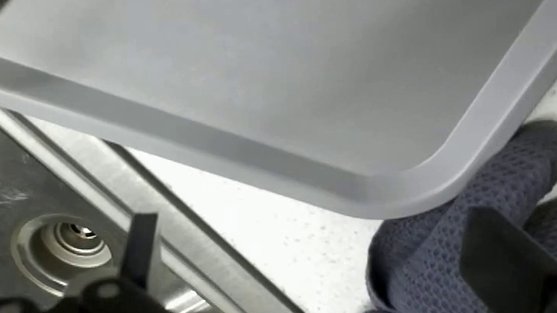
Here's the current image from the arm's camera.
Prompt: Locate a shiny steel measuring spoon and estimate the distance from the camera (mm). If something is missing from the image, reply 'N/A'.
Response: N/A

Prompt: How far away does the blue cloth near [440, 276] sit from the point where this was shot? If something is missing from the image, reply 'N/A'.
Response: The depth is 310 mm.

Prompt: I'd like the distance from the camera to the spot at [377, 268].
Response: About 349 mm from the camera.

